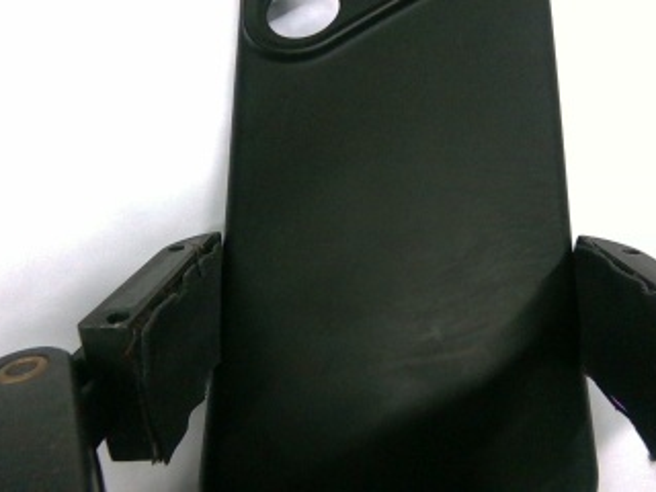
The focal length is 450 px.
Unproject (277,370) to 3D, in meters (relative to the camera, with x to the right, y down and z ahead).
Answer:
(-0.010, 0.025, 0.090)

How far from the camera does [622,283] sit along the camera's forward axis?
73 mm

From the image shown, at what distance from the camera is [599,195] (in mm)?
108

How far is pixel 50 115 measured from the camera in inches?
4.65

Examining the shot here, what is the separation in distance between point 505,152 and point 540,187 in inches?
0.41

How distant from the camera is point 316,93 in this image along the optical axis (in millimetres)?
101

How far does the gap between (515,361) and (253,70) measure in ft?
0.279

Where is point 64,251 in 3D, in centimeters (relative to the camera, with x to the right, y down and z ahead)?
(-6.2, 0.1, 10.9)

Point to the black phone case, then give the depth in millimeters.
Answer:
(396, 236), 92 millimeters

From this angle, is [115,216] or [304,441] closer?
[304,441]

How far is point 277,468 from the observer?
0.087 meters

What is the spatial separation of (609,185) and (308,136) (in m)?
0.077

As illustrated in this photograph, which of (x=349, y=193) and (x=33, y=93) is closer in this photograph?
(x=349, y=193)

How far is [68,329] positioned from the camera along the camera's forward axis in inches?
4.11

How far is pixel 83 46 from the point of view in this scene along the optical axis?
0.123 meters

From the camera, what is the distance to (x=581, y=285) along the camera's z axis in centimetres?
8.5

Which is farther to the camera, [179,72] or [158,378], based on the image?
[179,72]

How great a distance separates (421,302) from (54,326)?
0.272 ft
